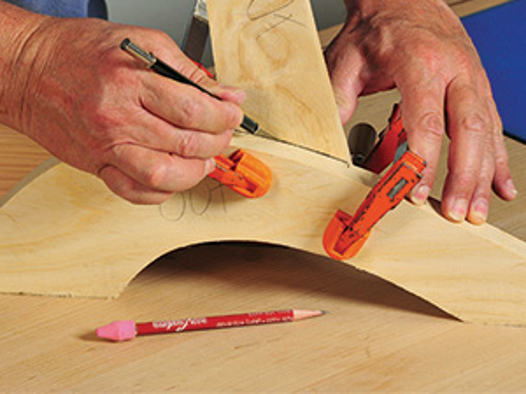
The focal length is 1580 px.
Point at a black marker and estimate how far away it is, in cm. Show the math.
Location: (179, 77)
Opposite edges: (121, 42), (269, 135)
Size in the image = √((269 - 121)² + (135 - 42)²) = 175 px
True size ≈ 11.4 cm
Depth = focal length · true size / size in the image = 1580 · 11.4 / 175 = 102.9 cm
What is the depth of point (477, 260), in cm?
108.3
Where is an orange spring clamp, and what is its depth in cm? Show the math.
Location: (372, 209)
Opposite edges: (328, 253), (419, 158)
Size in the image = √((419 - 328)² + (253 - 158)²) = 132 px
True size ≈ 8.7 cm
Depth = focal length · true size / size in the image = 1580 · 8.7 / 132 = 104.1 cm
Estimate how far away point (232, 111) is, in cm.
103.9
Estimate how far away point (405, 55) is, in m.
1.191
